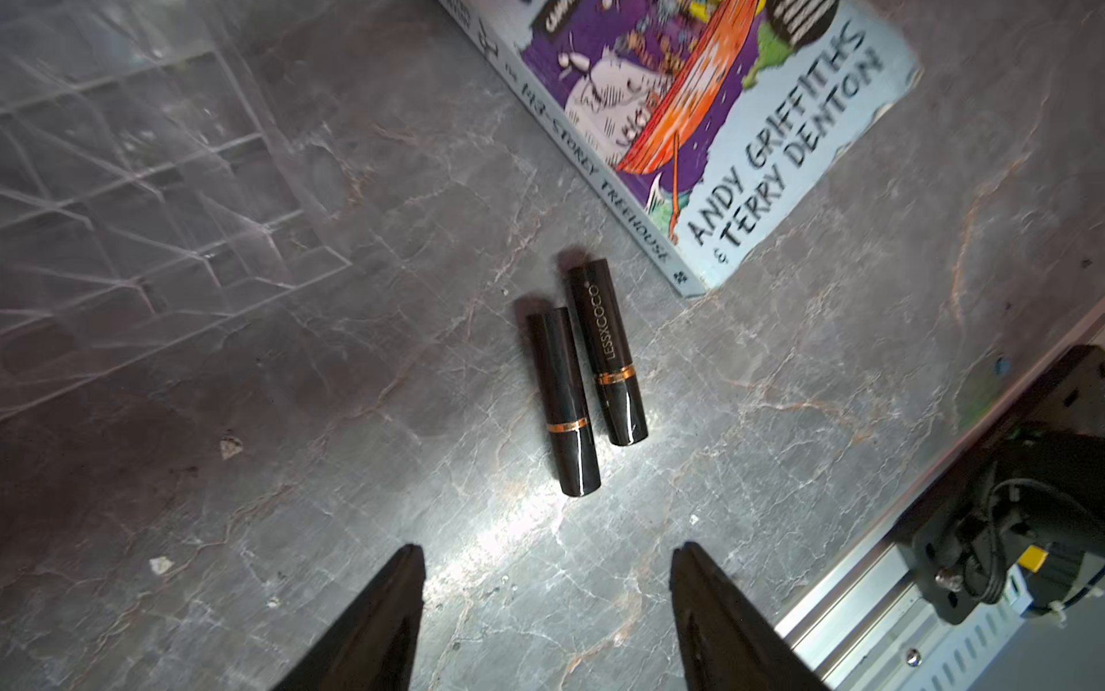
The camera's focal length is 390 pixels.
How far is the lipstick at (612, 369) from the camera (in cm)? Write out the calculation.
Actual size ≈ 7.9 cm
Opposite edges: (585, 263), (632, 443)
Apparent size = √((632 - 585)² + (443 - 263)²) = 186 px
Depth = focal length · actual size / apparent size = 390 · 7.9 / 186 = 16.6 cm
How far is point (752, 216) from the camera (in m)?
0.18
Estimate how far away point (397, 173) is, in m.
0.17
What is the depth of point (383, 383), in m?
0.17
